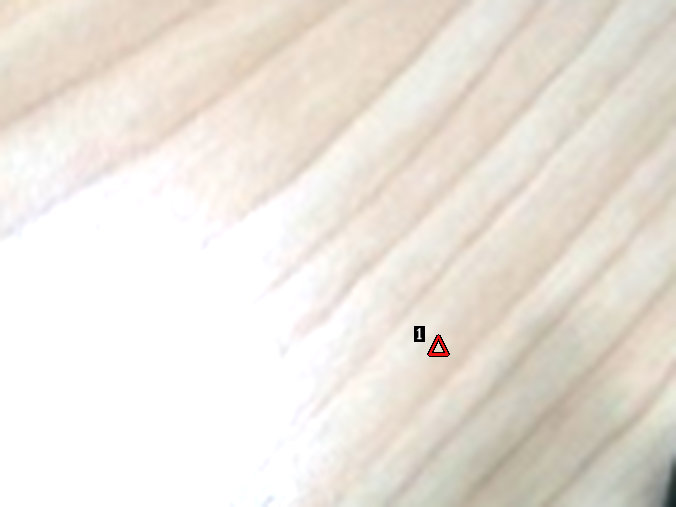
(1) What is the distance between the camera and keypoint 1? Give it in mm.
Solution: 116
